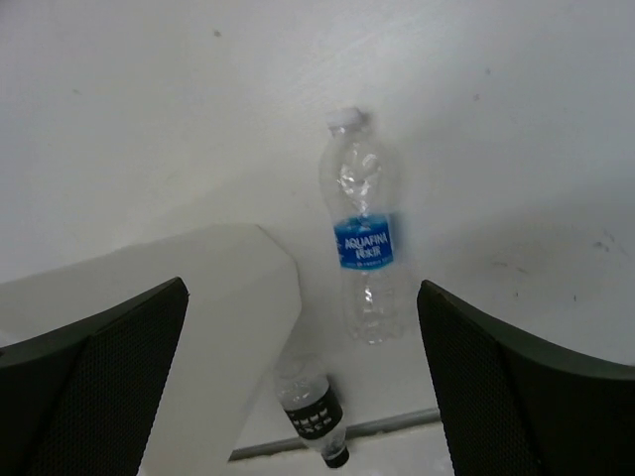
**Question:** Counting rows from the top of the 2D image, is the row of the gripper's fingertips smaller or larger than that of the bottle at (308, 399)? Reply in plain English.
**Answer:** The row number is smaller for the gripper's fingertips.

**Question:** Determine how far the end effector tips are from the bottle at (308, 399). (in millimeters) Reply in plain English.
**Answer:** Close to 332mm.

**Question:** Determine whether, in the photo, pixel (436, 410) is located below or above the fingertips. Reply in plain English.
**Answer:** Pixel (436, 410) appears below the fingertips in the photo.

